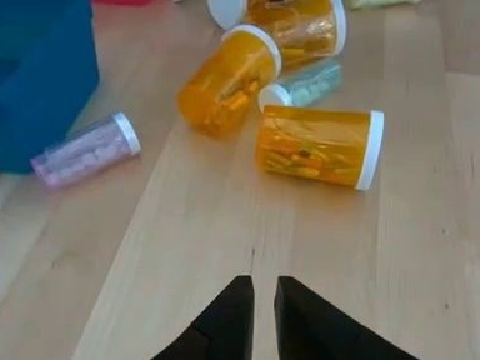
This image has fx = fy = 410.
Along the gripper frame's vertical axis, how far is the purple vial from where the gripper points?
up: 1.7 cm
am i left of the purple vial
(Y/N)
N
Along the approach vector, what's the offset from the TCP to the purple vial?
about 14.8 cm
